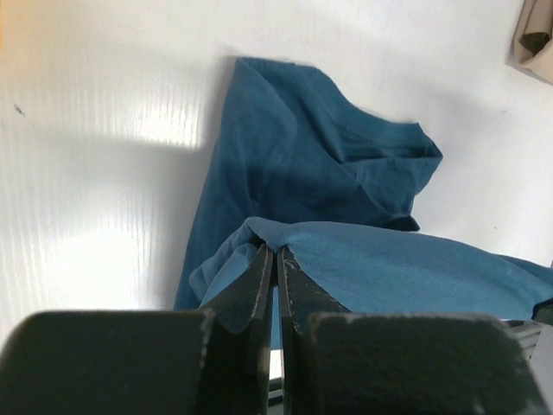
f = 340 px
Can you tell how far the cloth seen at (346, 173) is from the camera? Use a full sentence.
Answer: The distance from the camera to the cloth seen at (346, 173) is 33.9 cm.
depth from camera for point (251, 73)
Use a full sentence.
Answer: The scene depth at point (251, 73) is 27.0 cm.
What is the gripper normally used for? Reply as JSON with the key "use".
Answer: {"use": "grasping and moving objects"}
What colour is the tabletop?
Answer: White or off-white
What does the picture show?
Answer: A gripper is holding part of a crumpled teal-blue cloth over a pale surface, with a beige item near the top right corner.
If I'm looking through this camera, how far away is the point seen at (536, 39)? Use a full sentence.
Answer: Measured from the camera, the point seen at (536, 39) is 39.3 cm away.
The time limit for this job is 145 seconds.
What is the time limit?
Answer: The time limit is 145 seconds.
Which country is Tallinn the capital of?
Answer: Estonia
